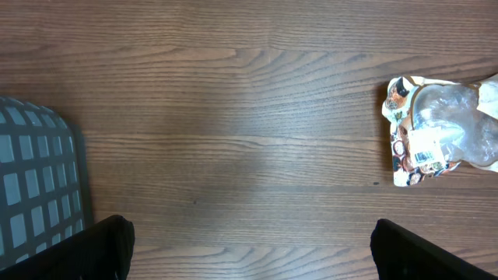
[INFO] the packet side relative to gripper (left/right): right
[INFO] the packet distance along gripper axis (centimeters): 22.6
